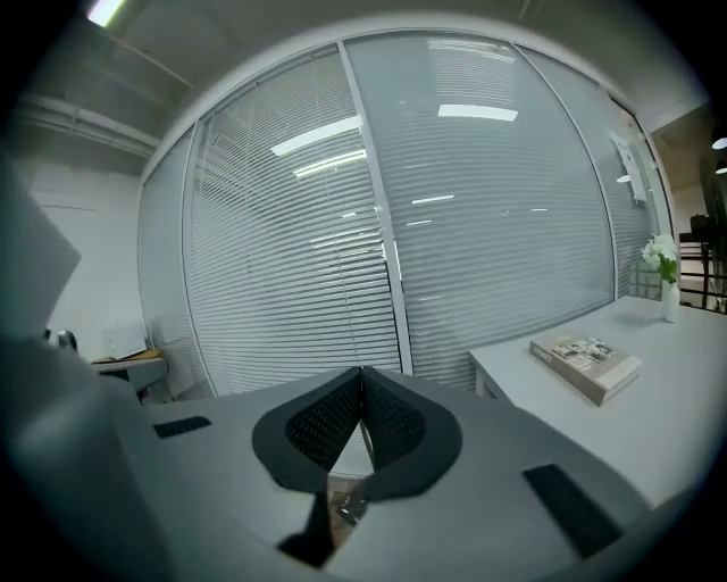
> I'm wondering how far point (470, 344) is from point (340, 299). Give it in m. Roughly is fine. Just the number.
0.45
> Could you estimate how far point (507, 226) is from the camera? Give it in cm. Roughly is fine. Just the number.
43
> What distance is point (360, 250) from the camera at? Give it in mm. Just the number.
517
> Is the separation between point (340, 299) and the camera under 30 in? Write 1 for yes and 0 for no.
1
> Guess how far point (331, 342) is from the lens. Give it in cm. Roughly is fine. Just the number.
56
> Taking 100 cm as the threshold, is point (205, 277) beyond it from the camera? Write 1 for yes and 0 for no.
0
